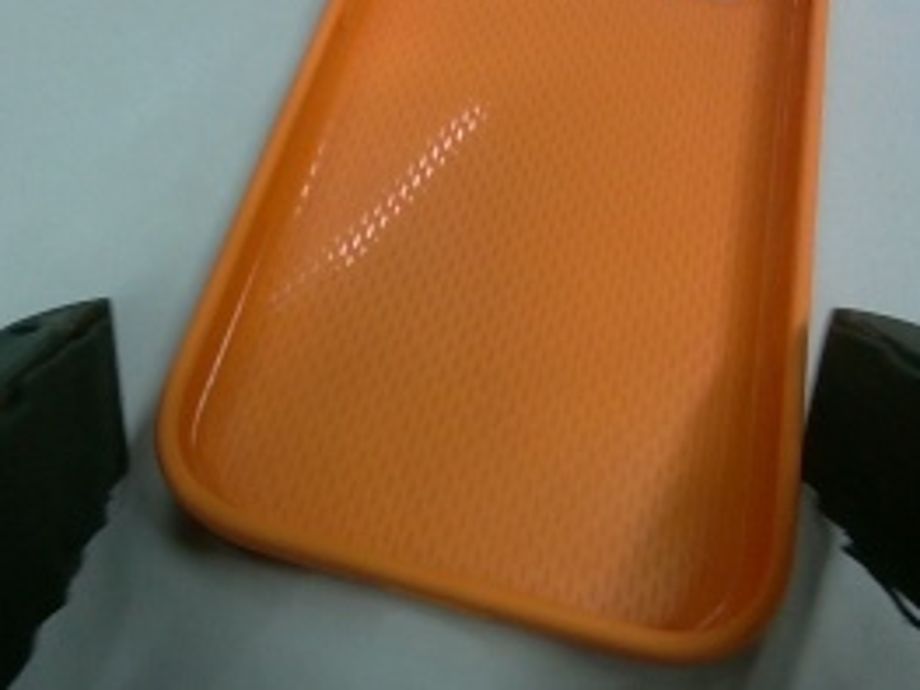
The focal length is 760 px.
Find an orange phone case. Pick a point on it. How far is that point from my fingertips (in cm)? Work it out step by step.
Where the fingertips would meet: pixel (456, 362), depth ≈ 11.4 cm
Orange phone case: pixel (480, 408), depth ≈ 9.9 cm
Forward = object depth - fingertip depth = 9.9 - 11.4 = -1.5 cm
Right of the fingertips ≈ 0.2 cm
Down from the fingertips ≈ 0.5 cm
Straight-line distance = √(forward² + right² + down²) = √((-1.5)² + 0.2² + 0.5²) = 1.6 cm
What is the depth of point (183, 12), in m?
0.13
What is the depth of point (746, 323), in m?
0.10
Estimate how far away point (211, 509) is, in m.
0.09
